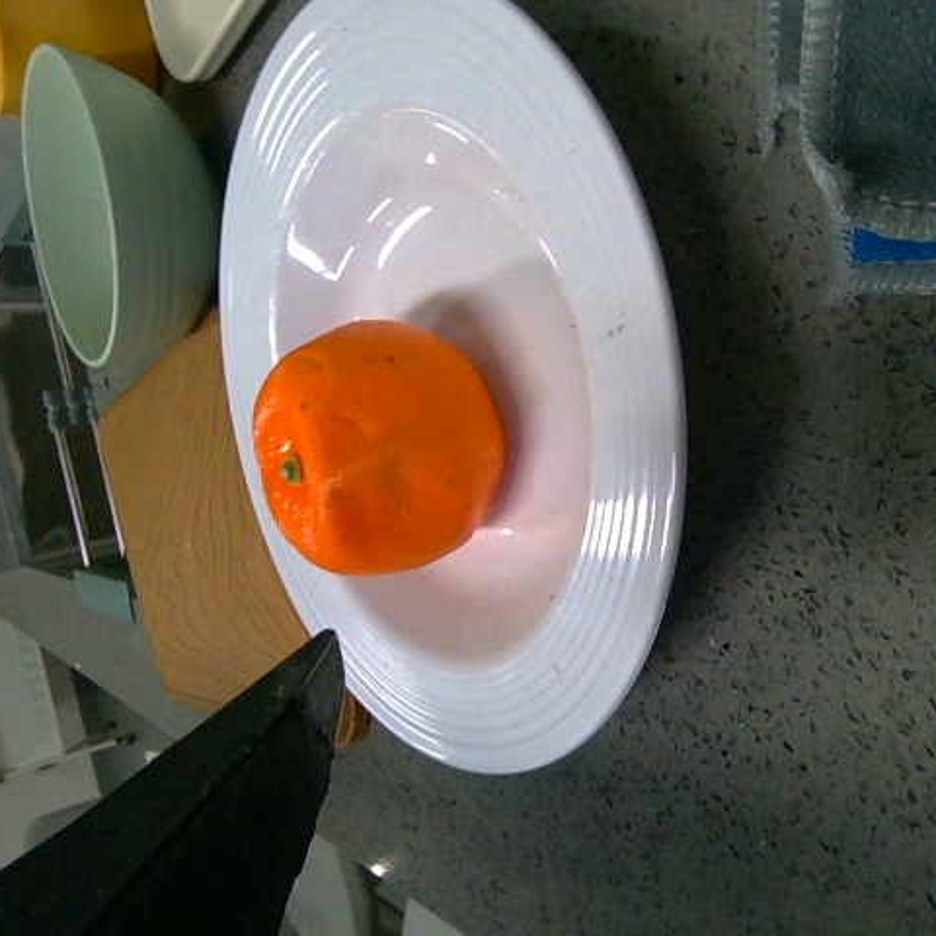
### Please find the distance between the plate at pixel 431,176 and the gripper's fingertips.
It's 17.5 cm.

